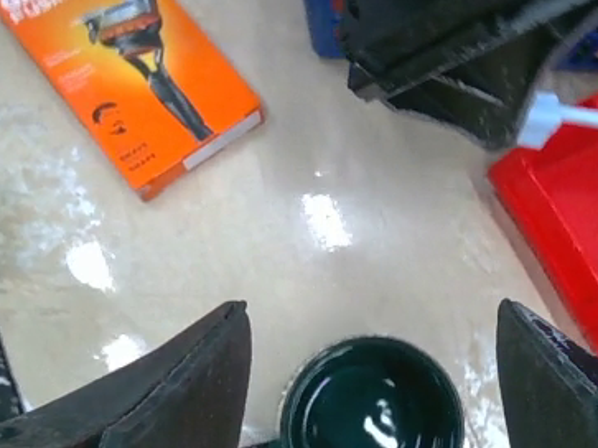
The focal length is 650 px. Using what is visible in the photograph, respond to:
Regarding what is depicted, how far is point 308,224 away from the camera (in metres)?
0.430

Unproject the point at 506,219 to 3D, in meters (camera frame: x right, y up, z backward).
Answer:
(0.141, 0.003, -0.428)

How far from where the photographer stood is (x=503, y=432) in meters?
0.385

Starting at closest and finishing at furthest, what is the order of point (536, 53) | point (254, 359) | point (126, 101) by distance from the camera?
point (536, 53) → point (254, 359) → point (126, 101)

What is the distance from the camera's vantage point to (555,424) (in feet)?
0.310

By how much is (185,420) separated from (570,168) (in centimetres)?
40.0

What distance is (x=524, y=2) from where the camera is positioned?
0.179 metres

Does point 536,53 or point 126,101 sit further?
point 126,101

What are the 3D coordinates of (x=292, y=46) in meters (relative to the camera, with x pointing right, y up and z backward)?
(-0.004, 0.127, -0.471)

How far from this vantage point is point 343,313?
1.348ft

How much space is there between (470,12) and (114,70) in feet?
1.028

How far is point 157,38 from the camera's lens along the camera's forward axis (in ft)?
1.470

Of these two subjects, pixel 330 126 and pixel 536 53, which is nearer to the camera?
pixel 536 53

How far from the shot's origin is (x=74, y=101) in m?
0.434

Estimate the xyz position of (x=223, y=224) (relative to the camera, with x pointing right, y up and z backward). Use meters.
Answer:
(-0.048, -0.001, -0.431)

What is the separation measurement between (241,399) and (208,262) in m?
0.289

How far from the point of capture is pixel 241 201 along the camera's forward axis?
436 millimetres

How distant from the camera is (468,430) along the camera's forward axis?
38.6 centimetres

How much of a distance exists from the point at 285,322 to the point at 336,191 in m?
0.093

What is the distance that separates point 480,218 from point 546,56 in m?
0.232

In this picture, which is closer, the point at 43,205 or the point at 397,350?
the point at 397,350

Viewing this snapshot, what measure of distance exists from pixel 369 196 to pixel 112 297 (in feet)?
0.576

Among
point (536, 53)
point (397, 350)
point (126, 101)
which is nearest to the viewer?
point (536, 53)
